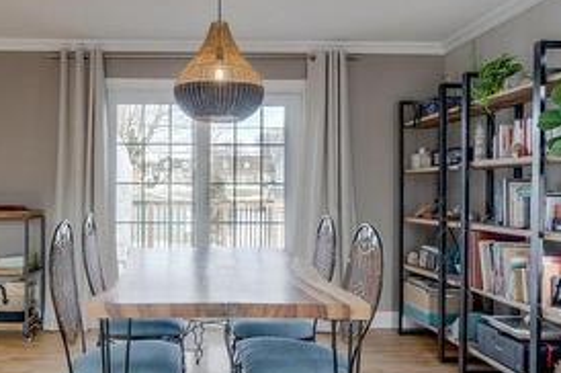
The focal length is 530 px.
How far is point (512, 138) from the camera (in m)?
2.879
